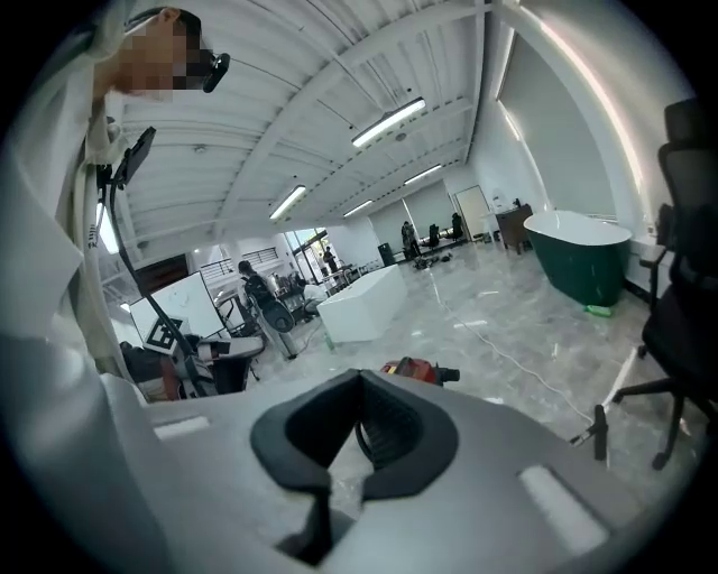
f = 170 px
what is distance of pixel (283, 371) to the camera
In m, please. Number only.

1.95

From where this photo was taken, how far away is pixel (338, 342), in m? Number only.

2.20

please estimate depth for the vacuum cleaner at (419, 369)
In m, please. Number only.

0.63

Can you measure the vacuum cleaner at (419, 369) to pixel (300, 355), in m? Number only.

2.04

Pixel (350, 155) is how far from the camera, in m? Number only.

2.88

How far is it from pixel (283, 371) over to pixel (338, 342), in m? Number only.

0.83

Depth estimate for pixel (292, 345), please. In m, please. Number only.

2.34

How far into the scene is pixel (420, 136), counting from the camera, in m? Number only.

2.85

